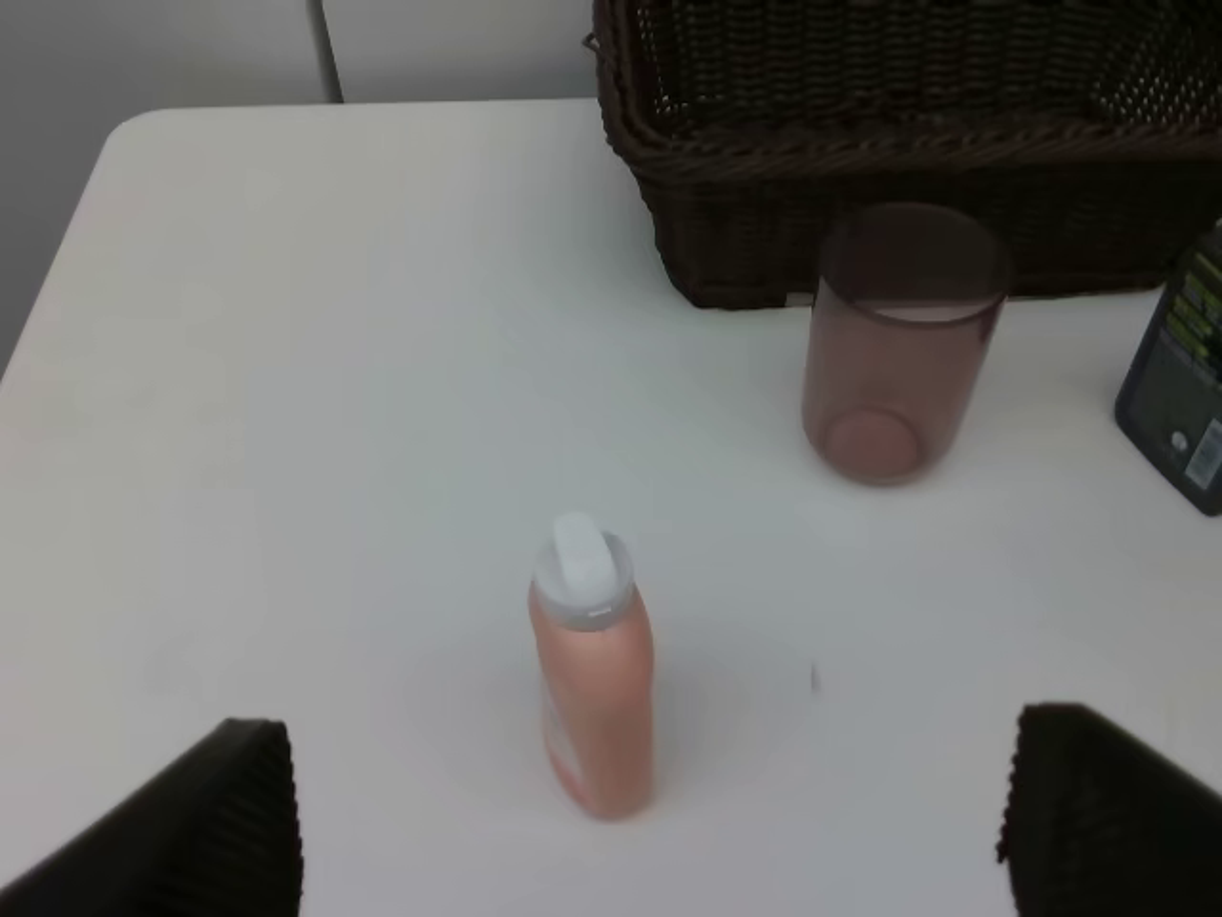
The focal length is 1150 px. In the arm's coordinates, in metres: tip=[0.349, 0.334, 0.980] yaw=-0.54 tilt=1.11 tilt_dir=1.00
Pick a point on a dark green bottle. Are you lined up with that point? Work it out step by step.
Dark green bottle: pixel (1173, 383)
Going straight down, the gripper lands: below the image
Offset right in the image ≈ 0.221 m
Offset up in the image ≈ 0.250 m
Image right, in the arm's axes = (cos(yaw), sin(yaw)) = (cos(-0.54), sin(-0.54)) = (0.858, -0.514)
Image up, in the arm's axes = (-sin(yaw), cos(yaw)) = (0.514, 0.858)
Move = offset right × image right + offset up × image up = 0.221 × (0.858, -0.514) + 0.250 × (0.514, 0.858) = (0.318, 0.101) m
Goal = tip + move = (0.349, 0.334) + (0.318, 0.101) = (0.667, 0.435) m
Distance to move = √(0.318² + 0.101²) = 0.334 m
Lined up (within 0.02 m)? 0.334 ≥ 0.02, so no
